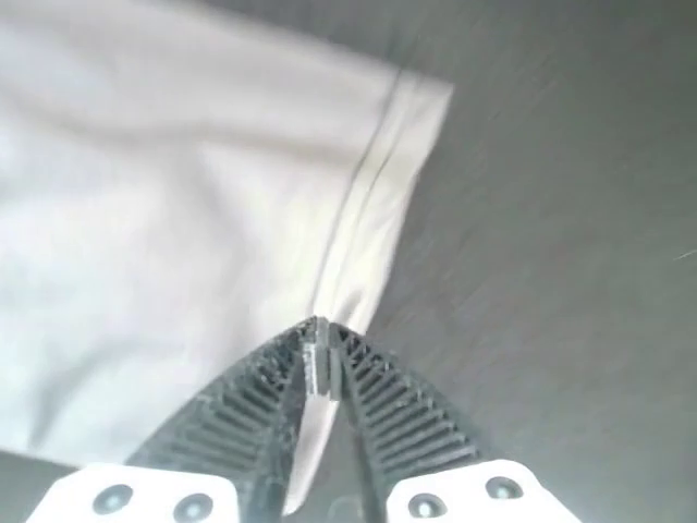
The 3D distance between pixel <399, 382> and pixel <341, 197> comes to 9.1 centimeters.
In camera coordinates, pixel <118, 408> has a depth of 17.9 centimeters.
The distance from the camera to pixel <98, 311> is 17.7 centimeters.
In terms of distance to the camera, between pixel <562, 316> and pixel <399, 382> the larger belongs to pixel <562, 316>.
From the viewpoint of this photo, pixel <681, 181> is 19.2 centimeters away.
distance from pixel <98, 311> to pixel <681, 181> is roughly 22.5 centimeters
